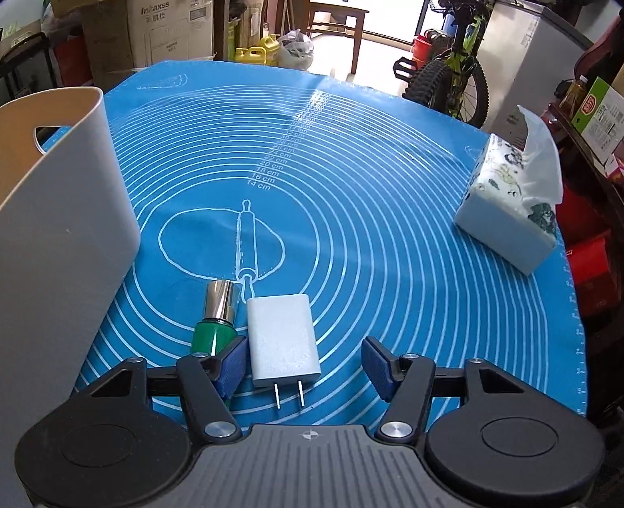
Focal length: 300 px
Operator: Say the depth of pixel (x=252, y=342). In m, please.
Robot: Approximately 0.149 meters
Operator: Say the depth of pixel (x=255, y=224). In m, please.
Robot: Approximately 0.222 meters
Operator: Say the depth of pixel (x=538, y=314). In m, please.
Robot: Approximately 0.203 meters
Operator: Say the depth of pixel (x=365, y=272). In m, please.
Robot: Approximately 0.207 meters
